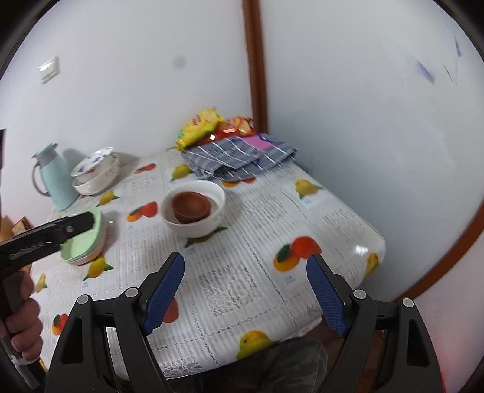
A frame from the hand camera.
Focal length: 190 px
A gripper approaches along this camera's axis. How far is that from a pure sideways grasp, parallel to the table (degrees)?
40°.
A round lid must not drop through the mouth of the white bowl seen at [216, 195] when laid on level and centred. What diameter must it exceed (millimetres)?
114 mm.
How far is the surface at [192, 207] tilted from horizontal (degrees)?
20°.
